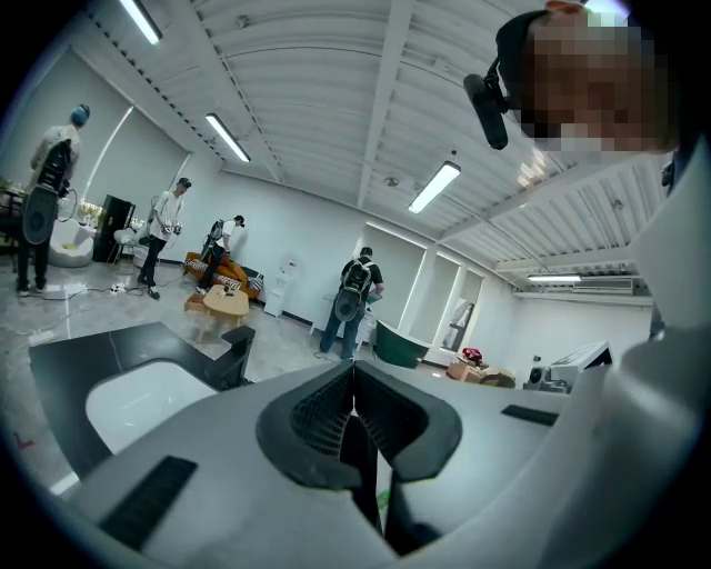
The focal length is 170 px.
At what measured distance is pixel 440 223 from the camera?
3205mm

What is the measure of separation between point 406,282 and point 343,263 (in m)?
1.531

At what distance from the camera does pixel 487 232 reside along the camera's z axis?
2.671 m

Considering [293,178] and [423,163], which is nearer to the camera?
[423,163]

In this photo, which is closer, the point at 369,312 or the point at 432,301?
the point at 369,312

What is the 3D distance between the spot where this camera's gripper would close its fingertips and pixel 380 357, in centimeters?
344.4

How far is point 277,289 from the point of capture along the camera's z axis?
10.671ft

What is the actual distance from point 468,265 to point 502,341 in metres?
2.560

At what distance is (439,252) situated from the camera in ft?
12.767

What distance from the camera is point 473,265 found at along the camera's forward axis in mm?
3904

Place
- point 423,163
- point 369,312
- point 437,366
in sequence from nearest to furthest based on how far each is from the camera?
point 423,163 → point 369,312 → point 437,366

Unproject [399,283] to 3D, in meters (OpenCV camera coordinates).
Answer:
(1.086, 0.059, 3.848)

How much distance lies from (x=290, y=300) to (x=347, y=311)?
5.561 feet

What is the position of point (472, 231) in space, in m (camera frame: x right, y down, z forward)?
(2.401, -1.000, 2.882)

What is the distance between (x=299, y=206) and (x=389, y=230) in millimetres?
2147

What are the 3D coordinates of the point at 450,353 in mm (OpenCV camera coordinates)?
(2549, 1903, 3833)

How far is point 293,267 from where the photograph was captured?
132.42 inches

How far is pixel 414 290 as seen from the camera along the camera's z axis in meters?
3.871

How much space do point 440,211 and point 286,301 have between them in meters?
3.621

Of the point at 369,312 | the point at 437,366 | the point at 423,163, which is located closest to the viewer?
the point at 423,163

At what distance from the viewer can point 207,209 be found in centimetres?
327.4

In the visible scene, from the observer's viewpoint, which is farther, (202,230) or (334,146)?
(202,230)

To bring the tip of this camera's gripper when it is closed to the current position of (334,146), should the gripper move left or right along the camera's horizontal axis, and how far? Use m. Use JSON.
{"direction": "left", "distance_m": 0.277}

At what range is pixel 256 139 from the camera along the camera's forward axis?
209.9 cm

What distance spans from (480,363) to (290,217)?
5279 mm

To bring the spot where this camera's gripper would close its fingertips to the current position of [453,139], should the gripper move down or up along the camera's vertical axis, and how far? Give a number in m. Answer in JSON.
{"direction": "up", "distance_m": 1.574}

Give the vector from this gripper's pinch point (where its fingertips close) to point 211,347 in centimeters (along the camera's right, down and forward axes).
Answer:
(-153.8, 66.2, 132.0)
